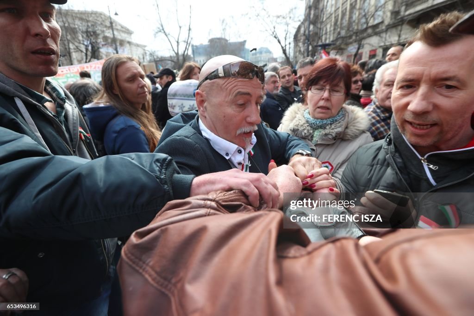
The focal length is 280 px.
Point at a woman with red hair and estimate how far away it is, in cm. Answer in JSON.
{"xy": [328, 115], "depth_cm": 101.2}
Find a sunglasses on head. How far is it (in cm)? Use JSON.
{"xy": [236, 72], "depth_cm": 70.2}
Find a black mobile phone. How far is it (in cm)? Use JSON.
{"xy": [394, 197], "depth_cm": 59.1}
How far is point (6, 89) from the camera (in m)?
0.585
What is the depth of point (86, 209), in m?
0.450
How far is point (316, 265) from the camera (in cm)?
29.6
